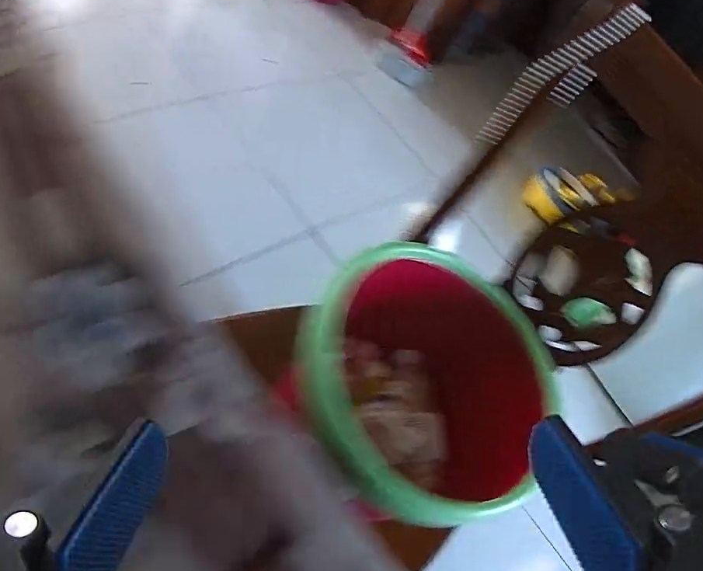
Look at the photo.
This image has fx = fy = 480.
How far is the surface at 318,421 from me, looking through this camera?
=> The range from the camera to the surface at 318,421 is 320 mm.
Next: depth of the surface at 483,400 minus depth of the surface at 342,537.
=> From the viewpoint, the surface at 483,400 is farther than the surface at 342,537 by approximately 289 mm.
which of the surface at 99,35 and the surface at 380,382 does the camera see from farther away
=> Between the surface at 99,35 and the surface at 380,382, the more distant from the lens is the surface at 99,35.
How far off is the surface at 333,85 from whoever took this picture?
=> The range from the camera to the surface at 333,85 is 1700 mm.
Now find how far the surface at 342,537 is from the surface at 318,421.
=> The 3D distance between the surface at 318,421 and the surface at 342,537 comes to 119 mm.
Where along the depth axis is the surface at 436,29, counting from the camera?
=> The camera depth at the surface at 436,29 is 1862 mm.
